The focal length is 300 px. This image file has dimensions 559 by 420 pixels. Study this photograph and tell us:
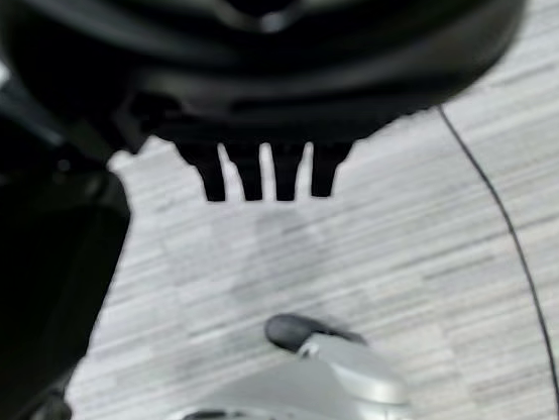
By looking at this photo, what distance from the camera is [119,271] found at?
70.6cm

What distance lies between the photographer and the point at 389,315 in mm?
583

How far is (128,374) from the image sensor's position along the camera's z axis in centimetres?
66.4

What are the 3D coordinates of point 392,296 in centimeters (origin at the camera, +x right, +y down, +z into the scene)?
(21.7, 16.6, 58.7)

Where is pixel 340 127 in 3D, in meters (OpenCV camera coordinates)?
(0.015, -0.020, 0.073)

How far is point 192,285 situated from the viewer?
66.0 cm

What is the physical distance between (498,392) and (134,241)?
793 millimetres

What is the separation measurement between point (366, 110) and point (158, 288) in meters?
0.704

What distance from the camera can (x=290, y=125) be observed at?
0.233 ft

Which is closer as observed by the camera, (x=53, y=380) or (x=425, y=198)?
(x=53, y=380)

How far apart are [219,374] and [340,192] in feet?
1.464

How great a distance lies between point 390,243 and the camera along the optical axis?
1.967 feet

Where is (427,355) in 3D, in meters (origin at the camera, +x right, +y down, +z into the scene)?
(0.275, 0.271, 0.567)

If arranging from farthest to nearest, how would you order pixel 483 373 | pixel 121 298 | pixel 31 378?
pixel 121 298
pixel 483 373
pixel 31 378

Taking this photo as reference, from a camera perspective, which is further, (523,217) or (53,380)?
(523,217)

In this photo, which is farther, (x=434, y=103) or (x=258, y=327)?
(x=258, y=327)

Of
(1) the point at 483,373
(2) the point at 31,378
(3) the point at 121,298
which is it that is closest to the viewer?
(2) the point at 31,378

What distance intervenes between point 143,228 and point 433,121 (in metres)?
0.675

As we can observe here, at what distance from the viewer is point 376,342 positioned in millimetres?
580

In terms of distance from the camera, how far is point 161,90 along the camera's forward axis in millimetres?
57

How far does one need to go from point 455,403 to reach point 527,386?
129 millimetres

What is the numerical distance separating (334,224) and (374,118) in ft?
1.839

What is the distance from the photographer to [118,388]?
26.19 inches
